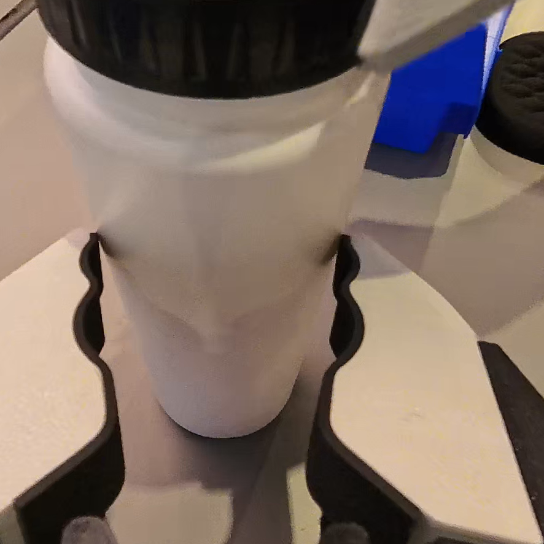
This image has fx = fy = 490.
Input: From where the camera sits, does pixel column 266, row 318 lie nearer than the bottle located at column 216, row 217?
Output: No.
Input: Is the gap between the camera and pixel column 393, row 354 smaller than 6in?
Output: Yes.
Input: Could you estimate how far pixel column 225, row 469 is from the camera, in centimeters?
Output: Around 23.0cm.
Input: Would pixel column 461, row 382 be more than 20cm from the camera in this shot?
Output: No.
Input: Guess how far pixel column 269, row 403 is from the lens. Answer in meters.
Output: Around 0.193m.
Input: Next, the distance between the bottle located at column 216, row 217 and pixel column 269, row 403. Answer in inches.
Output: Around 4.6in.
